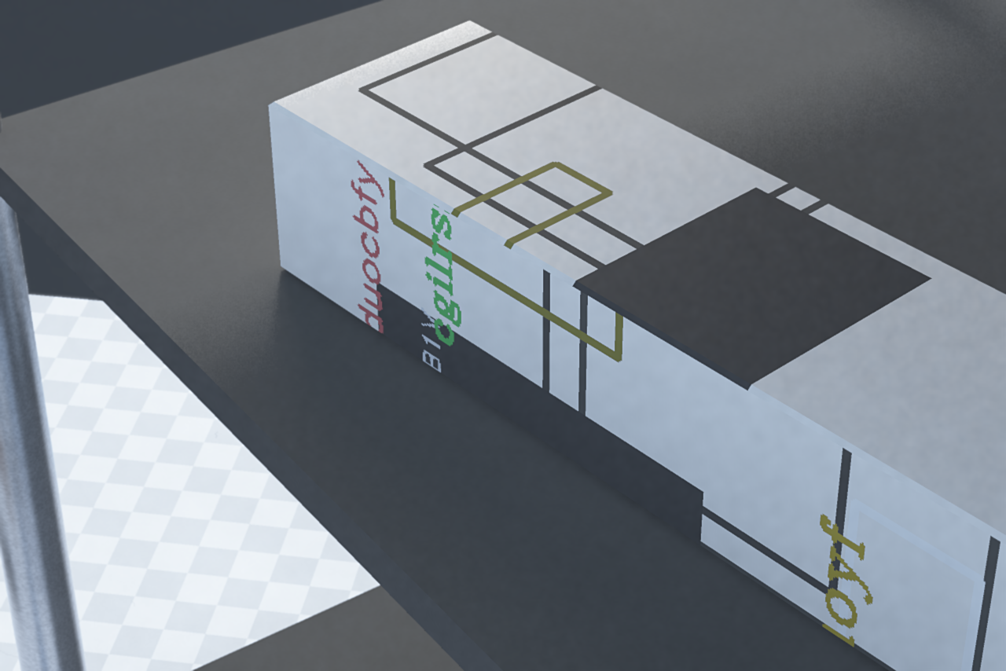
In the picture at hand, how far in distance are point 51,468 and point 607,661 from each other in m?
0.226

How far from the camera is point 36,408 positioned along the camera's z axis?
0.520 meters

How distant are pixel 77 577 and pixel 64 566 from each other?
0.329ft

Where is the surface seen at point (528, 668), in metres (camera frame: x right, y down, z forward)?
(0.004, 0.051, 0.344)

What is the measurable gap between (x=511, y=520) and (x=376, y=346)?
57 mm

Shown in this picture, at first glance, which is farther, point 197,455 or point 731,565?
point 197,455

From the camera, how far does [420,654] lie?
0.607m

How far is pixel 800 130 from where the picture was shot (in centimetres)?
47.9

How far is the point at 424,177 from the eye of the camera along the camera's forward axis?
0.392m

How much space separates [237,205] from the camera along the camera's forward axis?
455 mm

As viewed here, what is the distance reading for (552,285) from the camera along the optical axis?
0.369 meters

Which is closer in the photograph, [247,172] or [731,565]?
[731,565]

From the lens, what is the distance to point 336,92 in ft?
1.368

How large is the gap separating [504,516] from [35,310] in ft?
1.376

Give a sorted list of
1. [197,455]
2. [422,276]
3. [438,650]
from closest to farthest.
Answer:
[422,276] → [438,650] → [197,455]

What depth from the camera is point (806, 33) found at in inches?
20.31

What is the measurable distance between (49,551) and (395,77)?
7.14 inches

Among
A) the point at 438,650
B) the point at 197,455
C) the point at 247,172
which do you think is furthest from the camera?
the point at 197,455

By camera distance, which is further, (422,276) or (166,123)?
(166,123)

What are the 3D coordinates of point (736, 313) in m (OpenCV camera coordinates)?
(0.037, -0.004, 0.356)

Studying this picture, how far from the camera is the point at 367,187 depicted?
0.400 m

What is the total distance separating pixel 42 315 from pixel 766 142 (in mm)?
355

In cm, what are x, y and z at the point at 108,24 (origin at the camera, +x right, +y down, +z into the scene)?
(-16.2, -12.8, 91.4)
